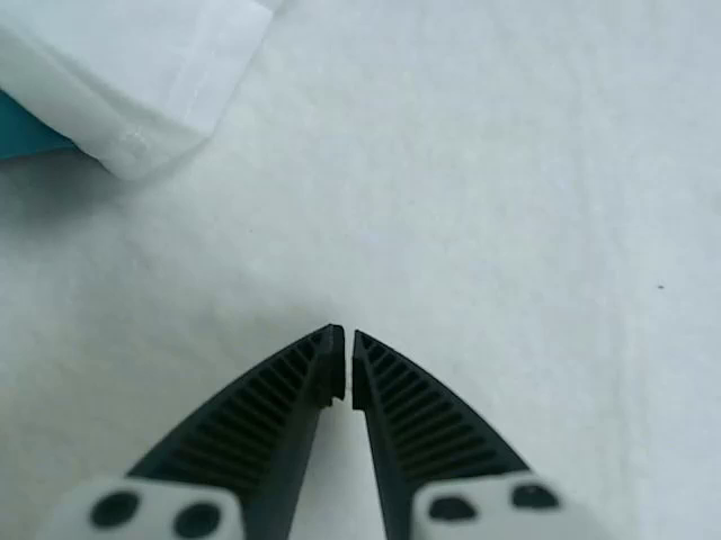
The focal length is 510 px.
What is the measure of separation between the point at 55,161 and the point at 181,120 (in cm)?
3.7

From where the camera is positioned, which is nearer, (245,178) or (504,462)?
(504,462)

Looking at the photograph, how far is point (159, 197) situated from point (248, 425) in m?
0.08

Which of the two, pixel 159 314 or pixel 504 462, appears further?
pixel 159 314

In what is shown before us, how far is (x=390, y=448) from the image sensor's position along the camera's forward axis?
88 mm

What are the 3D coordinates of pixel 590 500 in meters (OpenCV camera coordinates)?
(0.056, 0.059, 0.131)

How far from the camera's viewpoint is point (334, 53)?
143 millimetres

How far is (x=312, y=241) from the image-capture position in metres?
0.14

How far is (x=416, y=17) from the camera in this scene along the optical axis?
14.4cm

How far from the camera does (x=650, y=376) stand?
134 millimetres

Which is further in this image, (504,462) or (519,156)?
(519,156)

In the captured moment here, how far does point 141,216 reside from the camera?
14.0 cm

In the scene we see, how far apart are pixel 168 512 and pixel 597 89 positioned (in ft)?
0.47

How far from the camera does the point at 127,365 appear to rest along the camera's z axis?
0.14 m

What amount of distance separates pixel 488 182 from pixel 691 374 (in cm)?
7.3

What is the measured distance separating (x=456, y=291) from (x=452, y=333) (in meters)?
0.01

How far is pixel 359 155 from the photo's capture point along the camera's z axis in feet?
0.46

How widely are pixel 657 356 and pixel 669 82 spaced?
0.07 metres

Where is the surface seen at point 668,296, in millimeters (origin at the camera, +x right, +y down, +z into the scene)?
(79, 7, 136)

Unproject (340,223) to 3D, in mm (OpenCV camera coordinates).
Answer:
(-9, -13, 139)

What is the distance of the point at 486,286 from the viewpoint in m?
0.14
